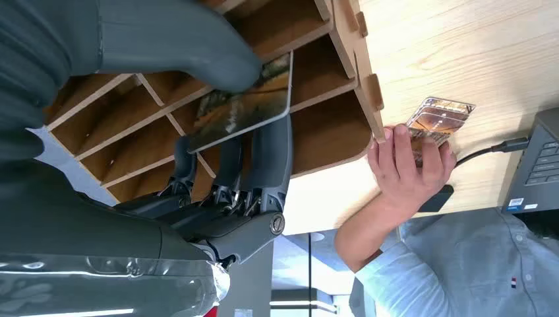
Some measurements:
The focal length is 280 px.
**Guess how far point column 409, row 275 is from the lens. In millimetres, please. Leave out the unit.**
451

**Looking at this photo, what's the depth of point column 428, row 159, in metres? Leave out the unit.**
0.307

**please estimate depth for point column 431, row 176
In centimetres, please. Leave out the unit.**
30.9

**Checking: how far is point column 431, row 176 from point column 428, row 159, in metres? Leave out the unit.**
0.019

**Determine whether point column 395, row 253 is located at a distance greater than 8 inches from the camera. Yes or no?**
yes

